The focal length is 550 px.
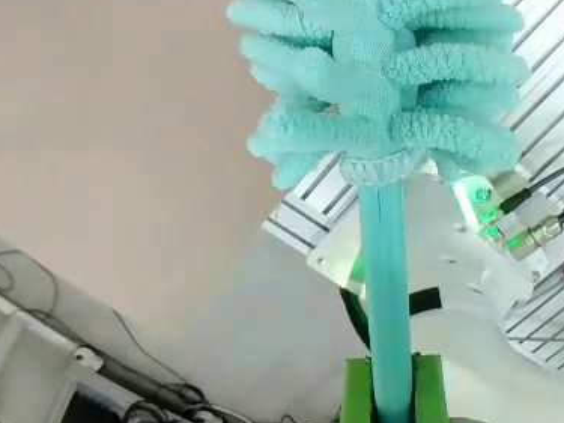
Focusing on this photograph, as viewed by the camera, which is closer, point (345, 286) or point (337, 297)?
point (345, 286)

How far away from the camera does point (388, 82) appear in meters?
0.106

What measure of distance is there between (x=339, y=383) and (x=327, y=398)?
0.305 ft

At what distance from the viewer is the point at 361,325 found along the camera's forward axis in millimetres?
577

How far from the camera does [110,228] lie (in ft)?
1.570

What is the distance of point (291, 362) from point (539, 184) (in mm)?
1379

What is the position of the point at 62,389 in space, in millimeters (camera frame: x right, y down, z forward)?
(-774, 596, 1722)

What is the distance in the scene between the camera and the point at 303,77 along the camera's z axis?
109 mm

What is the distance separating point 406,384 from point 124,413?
183.7 centimetres

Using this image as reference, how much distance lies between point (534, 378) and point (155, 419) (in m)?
1.682

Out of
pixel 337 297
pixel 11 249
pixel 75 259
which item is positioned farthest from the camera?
pixel 11 249

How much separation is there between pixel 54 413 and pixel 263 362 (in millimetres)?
740

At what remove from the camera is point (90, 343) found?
6.165 feet

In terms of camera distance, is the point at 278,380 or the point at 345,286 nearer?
the point at 345,286

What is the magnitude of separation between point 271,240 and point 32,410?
1.516m

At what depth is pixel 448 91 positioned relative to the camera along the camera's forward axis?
10.8 centimetres

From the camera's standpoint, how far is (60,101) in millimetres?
419

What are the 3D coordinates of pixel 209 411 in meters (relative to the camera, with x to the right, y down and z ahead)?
(-0.280, 0.728, 1.912)

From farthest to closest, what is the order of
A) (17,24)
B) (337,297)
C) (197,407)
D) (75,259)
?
(197,407) > (337,297) > (75,259) > (17,24)

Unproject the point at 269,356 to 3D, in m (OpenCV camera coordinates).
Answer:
(-0.046, 0.472, 1.757)

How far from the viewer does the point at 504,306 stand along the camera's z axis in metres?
0.510

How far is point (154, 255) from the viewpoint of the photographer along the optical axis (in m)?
0.489

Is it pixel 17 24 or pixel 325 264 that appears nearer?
pixel 17 24
